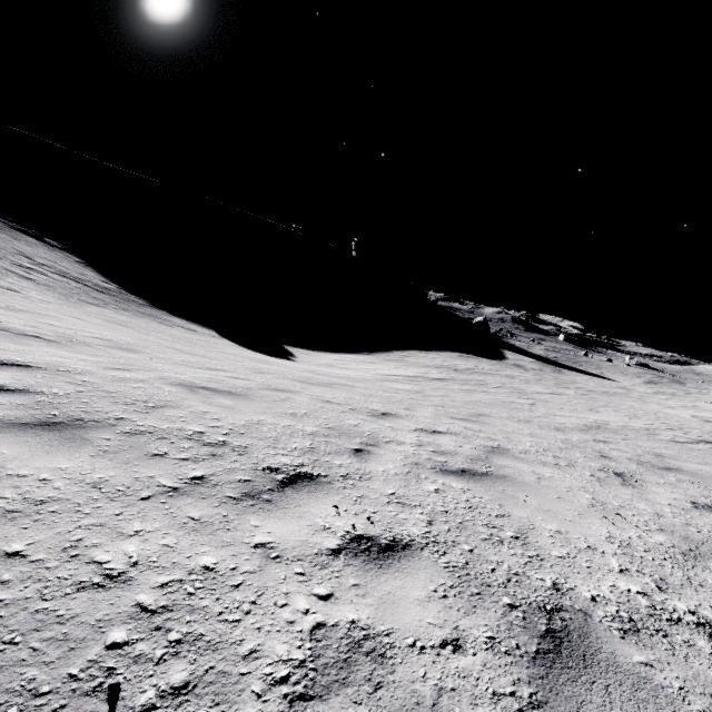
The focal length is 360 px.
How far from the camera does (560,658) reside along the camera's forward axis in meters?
1.89

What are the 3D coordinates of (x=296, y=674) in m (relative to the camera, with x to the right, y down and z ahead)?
(-0.25, 1.33, 1.49)

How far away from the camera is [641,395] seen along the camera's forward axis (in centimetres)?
3634

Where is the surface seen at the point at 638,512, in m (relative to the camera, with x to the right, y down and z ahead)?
(3.52, 1.95, 4.44)

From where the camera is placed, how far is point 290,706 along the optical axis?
53.6 inches

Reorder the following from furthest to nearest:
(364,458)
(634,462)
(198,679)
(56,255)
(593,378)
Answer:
(593,378) > (56,255) > (634,462) > (364,458) > (198,679)

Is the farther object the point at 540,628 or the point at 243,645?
the point at 540,628

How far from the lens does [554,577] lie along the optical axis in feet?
8.58

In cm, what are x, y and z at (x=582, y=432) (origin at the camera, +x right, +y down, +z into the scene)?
(647, 218, 1018)

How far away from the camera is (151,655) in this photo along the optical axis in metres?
1.43

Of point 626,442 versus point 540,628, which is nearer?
point 540,628

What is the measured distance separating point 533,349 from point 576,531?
7159cm

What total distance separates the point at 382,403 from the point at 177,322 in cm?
2102

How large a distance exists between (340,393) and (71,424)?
20.0ft

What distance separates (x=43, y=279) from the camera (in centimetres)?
1986

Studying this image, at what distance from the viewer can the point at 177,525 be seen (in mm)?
2229

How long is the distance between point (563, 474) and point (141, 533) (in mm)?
5514

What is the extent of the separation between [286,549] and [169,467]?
1304 millimetres

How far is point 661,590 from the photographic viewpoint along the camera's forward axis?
9.12 ft

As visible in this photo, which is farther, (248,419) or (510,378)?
(510,378)

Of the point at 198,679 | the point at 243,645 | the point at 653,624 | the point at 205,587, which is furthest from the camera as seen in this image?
the point at 653,624

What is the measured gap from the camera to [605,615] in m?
2.32

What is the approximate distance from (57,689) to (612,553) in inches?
155
